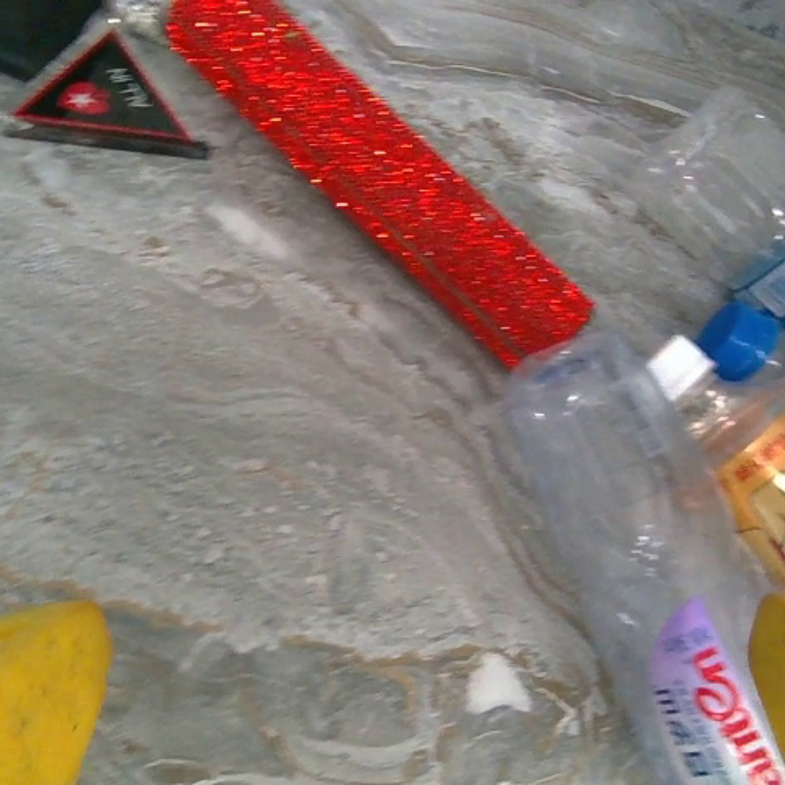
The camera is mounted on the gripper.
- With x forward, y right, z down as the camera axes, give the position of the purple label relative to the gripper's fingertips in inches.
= (3.1, 3.0, 1.9)
